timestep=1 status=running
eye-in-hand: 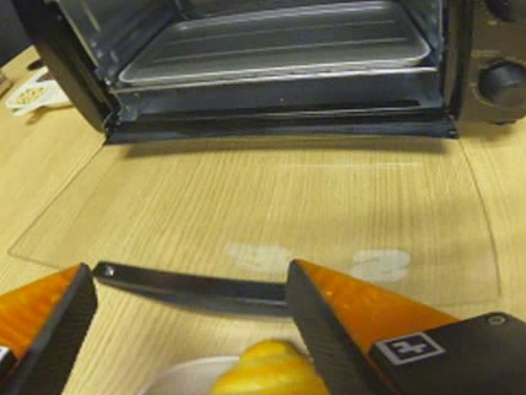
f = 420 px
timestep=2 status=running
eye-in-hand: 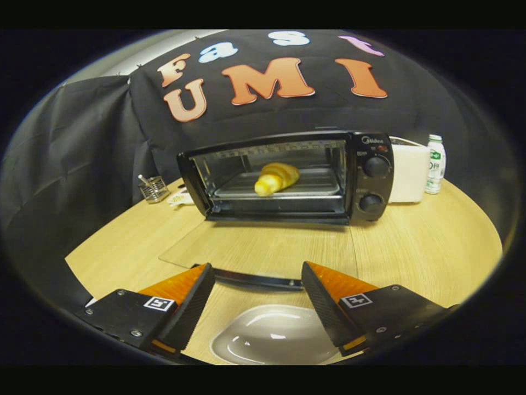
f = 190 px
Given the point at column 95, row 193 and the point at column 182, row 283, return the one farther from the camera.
point at column 95, row 193

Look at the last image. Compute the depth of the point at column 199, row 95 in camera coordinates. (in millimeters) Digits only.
652

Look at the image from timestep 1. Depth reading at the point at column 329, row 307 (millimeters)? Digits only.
116

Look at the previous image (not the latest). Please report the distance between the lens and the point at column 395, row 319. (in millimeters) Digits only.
107

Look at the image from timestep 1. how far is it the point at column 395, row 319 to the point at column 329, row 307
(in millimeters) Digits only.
22

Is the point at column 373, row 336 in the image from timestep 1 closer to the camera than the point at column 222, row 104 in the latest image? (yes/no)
Yes

